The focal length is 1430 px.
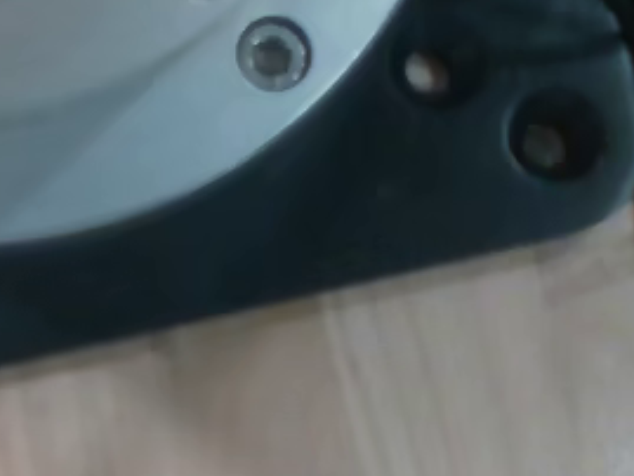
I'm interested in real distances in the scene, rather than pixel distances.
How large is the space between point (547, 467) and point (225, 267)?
0.049m

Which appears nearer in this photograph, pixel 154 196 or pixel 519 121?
pixel 154 196

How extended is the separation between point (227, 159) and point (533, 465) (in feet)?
0.186

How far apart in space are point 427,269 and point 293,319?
0.060 ft

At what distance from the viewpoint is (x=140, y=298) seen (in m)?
0.178

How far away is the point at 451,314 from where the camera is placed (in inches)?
7.43

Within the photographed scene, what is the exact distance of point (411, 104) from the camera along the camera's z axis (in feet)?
0.619

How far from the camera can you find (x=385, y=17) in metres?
0.178

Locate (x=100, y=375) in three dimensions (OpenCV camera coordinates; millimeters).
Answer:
(-27, 17, 179)

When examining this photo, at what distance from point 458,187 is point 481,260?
0.034 feet

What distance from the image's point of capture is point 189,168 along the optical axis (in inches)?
6.67

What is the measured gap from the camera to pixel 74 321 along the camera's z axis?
17.6 cm

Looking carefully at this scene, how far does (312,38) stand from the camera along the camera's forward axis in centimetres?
17.5

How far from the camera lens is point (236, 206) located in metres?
0.182

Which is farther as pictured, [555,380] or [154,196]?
[555,380]

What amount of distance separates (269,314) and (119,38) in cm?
4.3

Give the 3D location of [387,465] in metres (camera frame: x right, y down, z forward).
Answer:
(0.009, 0.029, 0.184)

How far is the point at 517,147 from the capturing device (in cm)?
19.2

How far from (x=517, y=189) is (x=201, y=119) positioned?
44mm

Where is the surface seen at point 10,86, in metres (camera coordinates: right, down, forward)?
(-0.034, -0.017, 0.160)
